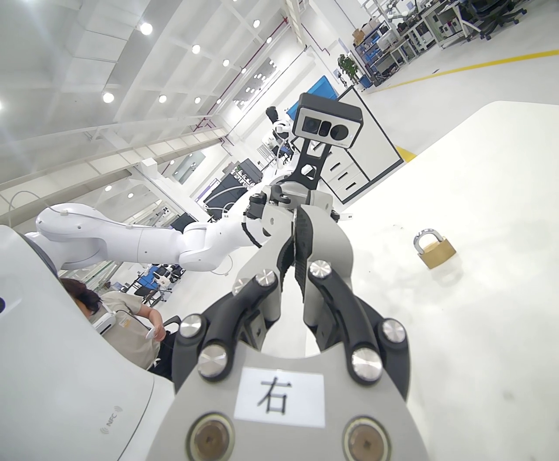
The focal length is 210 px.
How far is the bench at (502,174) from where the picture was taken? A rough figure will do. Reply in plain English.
The bench at (502,174) sits 31 centimetres from the camera.
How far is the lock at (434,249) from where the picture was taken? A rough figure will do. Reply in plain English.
The lock at (434,249) sits 29 centimetres from the camera.
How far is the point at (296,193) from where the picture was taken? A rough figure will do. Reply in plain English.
The point at (296,193) sits 25 centimetres from the camera.
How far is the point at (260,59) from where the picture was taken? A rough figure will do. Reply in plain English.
The point at (260,59) sits 606 centimetres from the camera.
